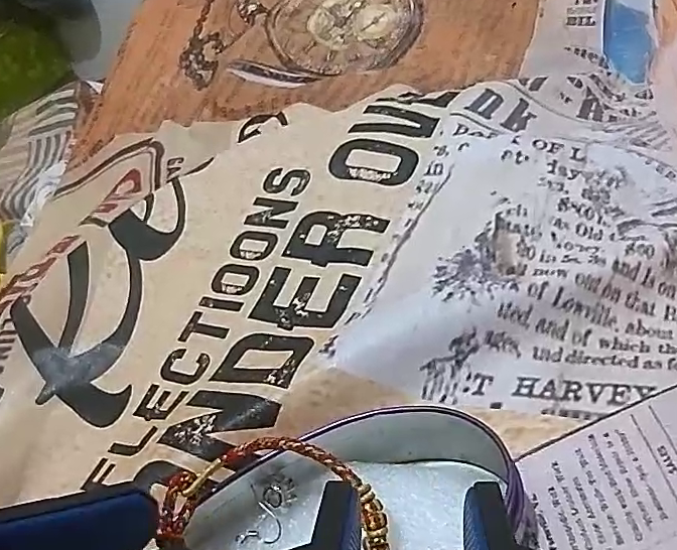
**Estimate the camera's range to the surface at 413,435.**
17.1 cm

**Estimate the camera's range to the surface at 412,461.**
17.0 cm

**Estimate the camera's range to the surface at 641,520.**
15.0 cm

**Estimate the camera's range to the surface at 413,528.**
15.5 cm

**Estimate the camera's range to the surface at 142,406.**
23.7 cm

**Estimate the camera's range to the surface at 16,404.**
24.4 cm

